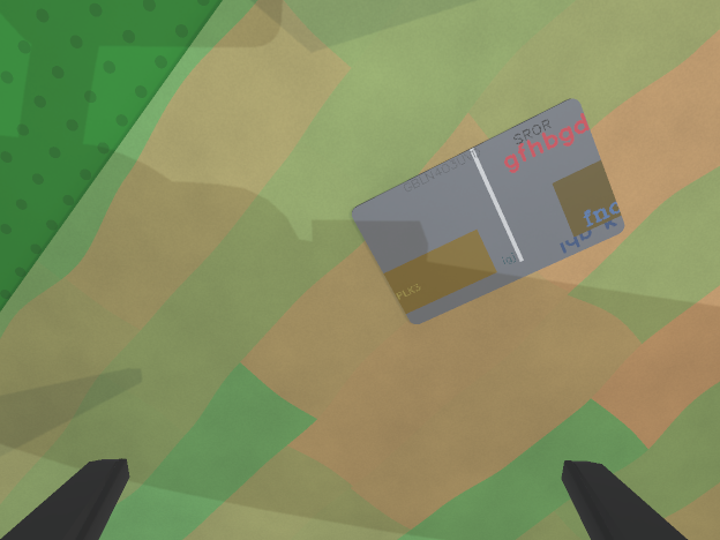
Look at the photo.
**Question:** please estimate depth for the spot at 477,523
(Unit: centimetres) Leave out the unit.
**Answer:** 26.7

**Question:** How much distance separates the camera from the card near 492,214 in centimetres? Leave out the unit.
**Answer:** 20.5

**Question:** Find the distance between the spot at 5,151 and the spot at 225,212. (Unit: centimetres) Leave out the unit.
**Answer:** 8.0

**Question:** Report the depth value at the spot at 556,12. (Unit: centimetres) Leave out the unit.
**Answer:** 17.9

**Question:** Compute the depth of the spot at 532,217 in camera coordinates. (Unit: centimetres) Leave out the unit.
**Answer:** 20.6

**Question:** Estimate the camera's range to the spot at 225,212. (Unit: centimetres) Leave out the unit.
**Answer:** 20.4

